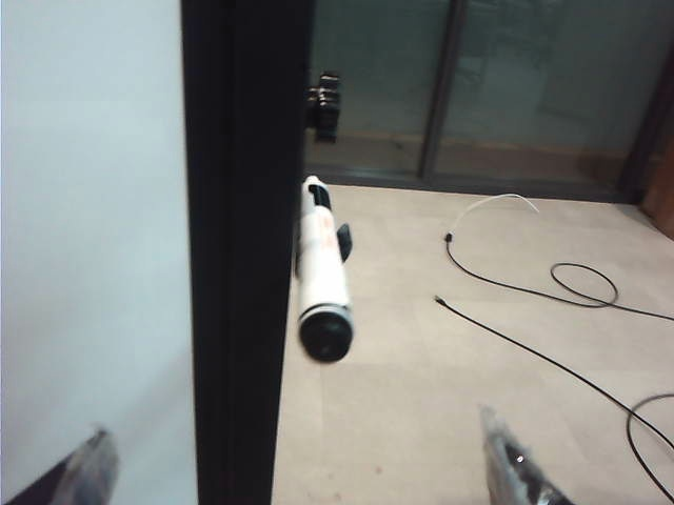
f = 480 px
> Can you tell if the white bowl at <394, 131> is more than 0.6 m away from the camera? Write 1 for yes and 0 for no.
not visible
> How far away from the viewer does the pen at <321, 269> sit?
0.15 m
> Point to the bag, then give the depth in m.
no bag visible
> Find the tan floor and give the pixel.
<421, 357>
